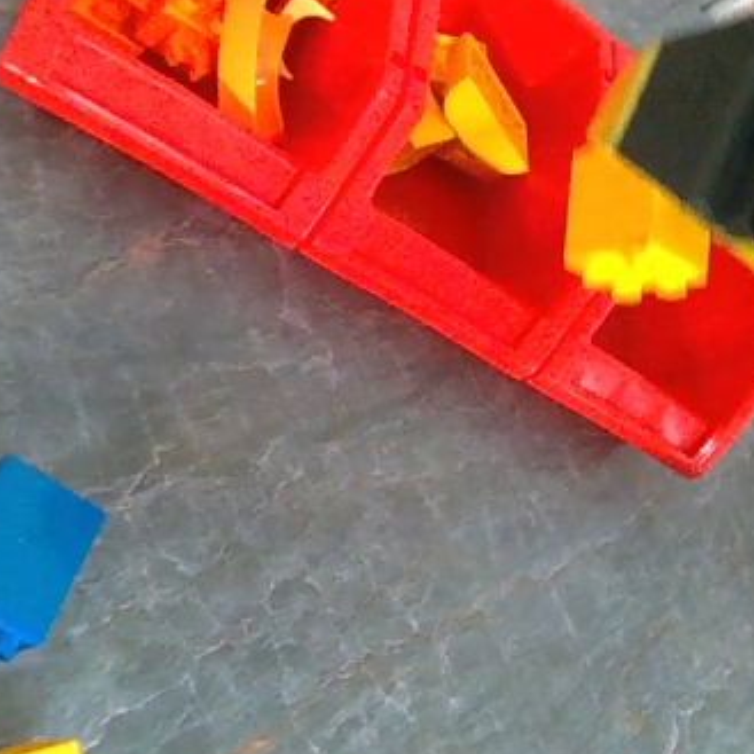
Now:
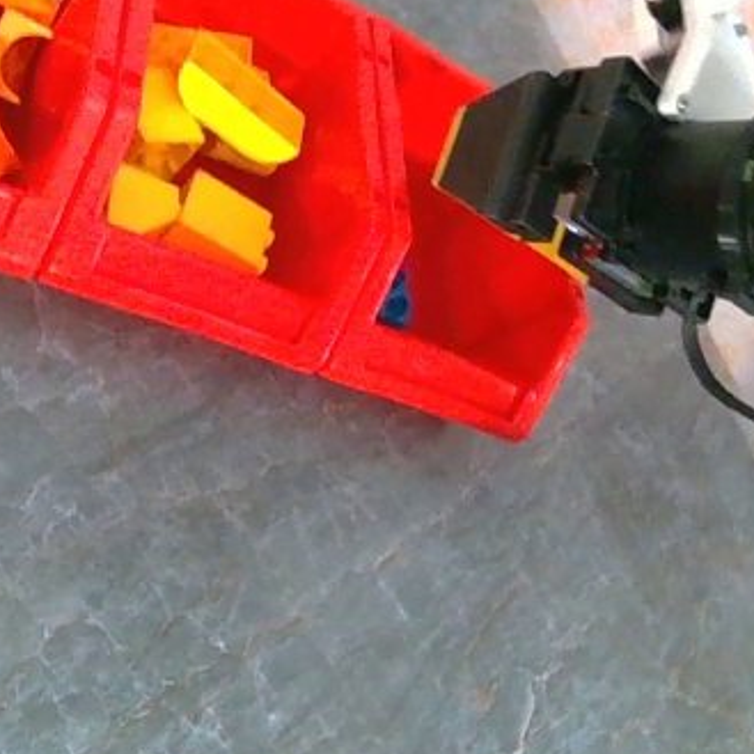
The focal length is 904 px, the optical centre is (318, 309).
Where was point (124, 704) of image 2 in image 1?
[331, 663]
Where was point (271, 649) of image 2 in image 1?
[456, 637]
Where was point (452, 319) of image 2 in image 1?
[635, 348]
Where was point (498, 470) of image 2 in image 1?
[661, 504]
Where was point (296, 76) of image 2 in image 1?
[522, 89]
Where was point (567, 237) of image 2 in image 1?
moved
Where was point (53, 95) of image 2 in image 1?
[330, 76]
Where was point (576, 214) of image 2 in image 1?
moved
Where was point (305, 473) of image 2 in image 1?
[496, 474]
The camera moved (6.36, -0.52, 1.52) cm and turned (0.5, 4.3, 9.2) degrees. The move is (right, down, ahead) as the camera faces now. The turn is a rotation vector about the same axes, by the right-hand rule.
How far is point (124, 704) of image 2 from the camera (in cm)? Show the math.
In image 1: (331, 663)
Lens distortion: small
Corrected for the turn = (331, 663) rotated by (-0.5, -4.3, -9.2) degrees = (321, 671)
Shift in x = 321 - 124 = 197 px
Pixels from centre = 321 - 318 = 3 px
Depth = (focal length · move right - pixels from centre · move ahead) / shift = (904 · 6.36 - 3 · 1.52) / 197 = (5749.44 - 4.56) / 197 = 5744.88 / 197 = 29.2 cm
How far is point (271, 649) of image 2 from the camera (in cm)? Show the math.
In image 1: (456, 637)
Lens distortion: small
Corrected for the turn = (456, 637) rotated by (-0.5, -4.3, -9.2) degrees = (439, 622)
Shift in x = 439 - 271 = 168 px
Pixels from centre = 439 - 318 = 121 px
Depth = (focal length · move right - pixels from centre · move ahead) / shift = (904 · 6.36 - 121 · 1.52) / 168 = (5749.44 - 183.92) / 168 = 5565.52 / 168 = 33.1 cm
